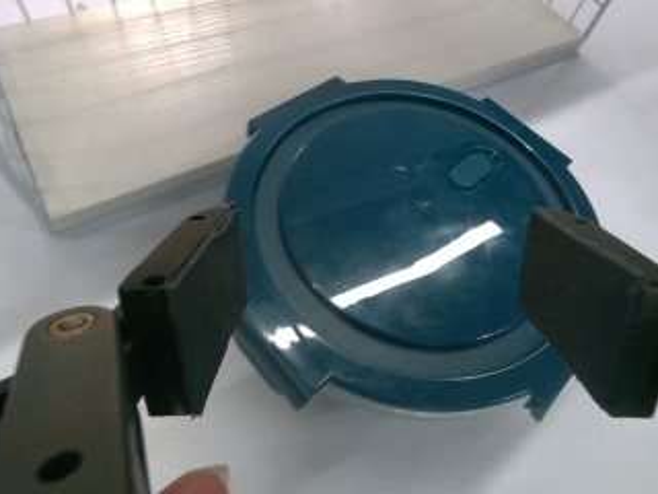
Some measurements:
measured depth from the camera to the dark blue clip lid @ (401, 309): 14.7 centimeters
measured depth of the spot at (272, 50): 29.2 centimeters
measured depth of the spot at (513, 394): 13.7 centimeters
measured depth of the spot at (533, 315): 10.3 centimeters
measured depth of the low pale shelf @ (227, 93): 26.7 centimeters
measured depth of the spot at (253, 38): 29.7 centimeters
